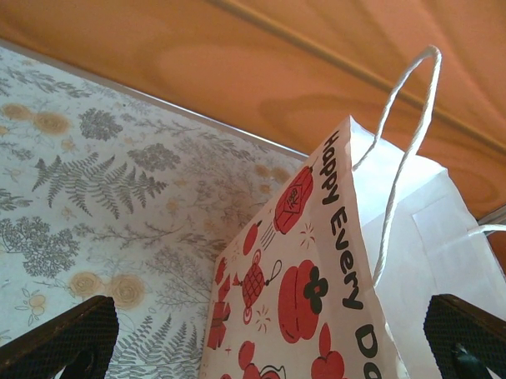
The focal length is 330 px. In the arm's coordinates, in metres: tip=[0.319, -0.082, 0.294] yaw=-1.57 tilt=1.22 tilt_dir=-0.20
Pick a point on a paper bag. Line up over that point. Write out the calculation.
Paper bag: pixel (316, 316)
Spot straight below the gripper: below the image
Gap right in the image ≈ 0.074 m
Gap up in the image ≈ 0.037 m
Image right, in the arm's axes = (cos(yaw), sin(yaw)) = (cos(-1.57), sin(-1.57)) = (0.001, -1.000)
Image up, in the arm's axes = (-sin(yaw), cos(yaw)) = (1.000, 0.001)
Move = gap right × image right + gap up × image up = 0.074 × (0.001, -1.000) + 0.037 × (1.000, 0.001) = (0.037, -0.074) m
Goal = tip + move = (0.319, -0.082) + (0.037, -0.074) = (0.356, -0.156) m
Distance to move = √(0.037² + (-0.074)²) = 0.083 m
Lined up before moving (within 0.02 m)? 0.083 ≥ 0.02, so no
